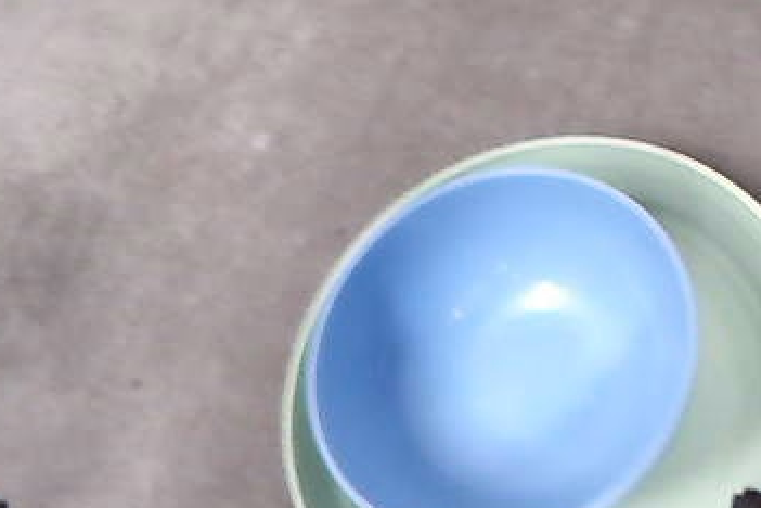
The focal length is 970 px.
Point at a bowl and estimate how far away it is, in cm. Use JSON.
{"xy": [499, 352], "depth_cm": 38.3}
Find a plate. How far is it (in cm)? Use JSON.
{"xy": [755, 422], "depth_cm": 33.4}
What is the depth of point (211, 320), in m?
0.457
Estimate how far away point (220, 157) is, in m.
0.499
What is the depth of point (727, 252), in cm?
35.7
